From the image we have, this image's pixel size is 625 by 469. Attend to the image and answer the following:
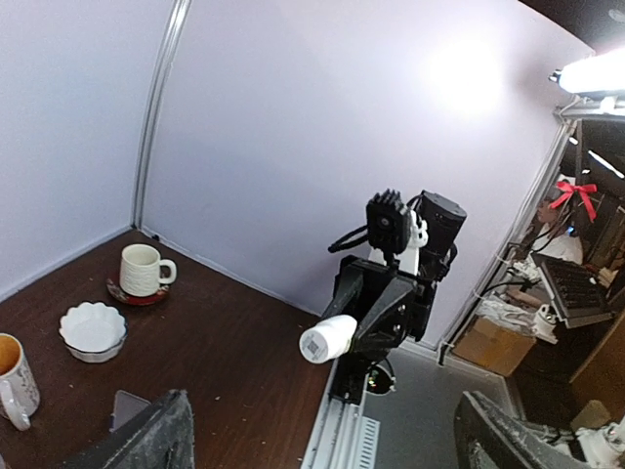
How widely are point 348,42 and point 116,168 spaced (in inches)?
27.41

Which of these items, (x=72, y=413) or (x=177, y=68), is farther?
(x=177, y=68)

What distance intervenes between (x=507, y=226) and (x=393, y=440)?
55.9 centimetres

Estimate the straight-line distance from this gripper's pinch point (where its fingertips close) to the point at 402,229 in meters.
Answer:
0.197

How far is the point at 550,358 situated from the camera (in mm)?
2482

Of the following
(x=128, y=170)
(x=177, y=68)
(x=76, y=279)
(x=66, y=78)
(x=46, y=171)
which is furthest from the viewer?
(x=128, y=170)

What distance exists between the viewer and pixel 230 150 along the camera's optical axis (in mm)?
824

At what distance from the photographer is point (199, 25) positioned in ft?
2.360

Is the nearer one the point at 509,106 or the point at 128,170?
the point at 509,106

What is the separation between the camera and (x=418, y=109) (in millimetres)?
685

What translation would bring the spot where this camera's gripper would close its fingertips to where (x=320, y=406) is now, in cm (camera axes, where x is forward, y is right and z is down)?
(50.7, -0.3, 27.0)

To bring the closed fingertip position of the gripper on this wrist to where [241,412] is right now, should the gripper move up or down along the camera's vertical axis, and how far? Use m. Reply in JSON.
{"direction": "down", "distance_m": 0.251}

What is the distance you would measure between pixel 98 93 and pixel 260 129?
0.427 m

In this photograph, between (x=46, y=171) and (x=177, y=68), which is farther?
(x=177, y=68)

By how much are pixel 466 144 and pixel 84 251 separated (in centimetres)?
100.7

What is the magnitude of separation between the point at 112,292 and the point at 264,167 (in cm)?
48.1

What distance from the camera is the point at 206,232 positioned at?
3.036ft

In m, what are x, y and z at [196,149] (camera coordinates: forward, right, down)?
(0.846, -0.348, -0.262)

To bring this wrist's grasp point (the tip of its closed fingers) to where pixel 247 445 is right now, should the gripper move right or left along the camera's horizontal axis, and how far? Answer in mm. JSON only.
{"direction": "left", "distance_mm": 126}

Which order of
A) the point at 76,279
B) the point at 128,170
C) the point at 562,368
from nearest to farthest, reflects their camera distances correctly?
the point at 76,279 → the point at 128,170 → the point at 562,368

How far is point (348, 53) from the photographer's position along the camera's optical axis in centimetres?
67.5

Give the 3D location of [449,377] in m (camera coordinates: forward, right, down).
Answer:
(0.794, 0.345, 0.359)

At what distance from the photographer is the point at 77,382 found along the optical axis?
433 millimetres

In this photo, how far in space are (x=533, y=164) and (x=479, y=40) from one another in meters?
0.317

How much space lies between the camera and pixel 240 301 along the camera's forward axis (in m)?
0.811

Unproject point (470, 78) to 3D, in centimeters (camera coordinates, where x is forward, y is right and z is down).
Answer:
(63.0, 33.6, -37.5)

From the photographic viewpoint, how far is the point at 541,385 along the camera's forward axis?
82.02 inches
